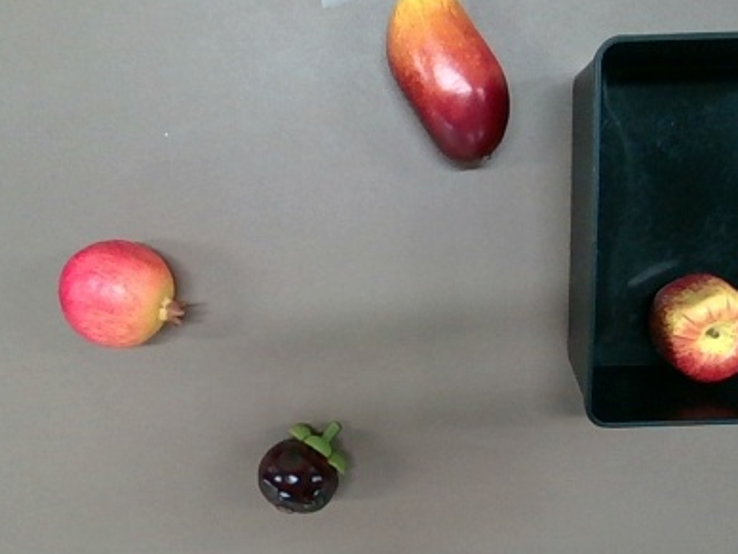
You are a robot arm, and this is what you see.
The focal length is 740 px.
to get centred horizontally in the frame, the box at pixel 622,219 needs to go left.
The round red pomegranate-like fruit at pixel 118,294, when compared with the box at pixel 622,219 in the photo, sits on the left.
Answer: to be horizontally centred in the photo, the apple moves left.
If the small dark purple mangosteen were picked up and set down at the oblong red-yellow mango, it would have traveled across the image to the right.
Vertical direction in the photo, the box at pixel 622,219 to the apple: down.
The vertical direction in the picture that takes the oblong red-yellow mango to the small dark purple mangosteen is down.
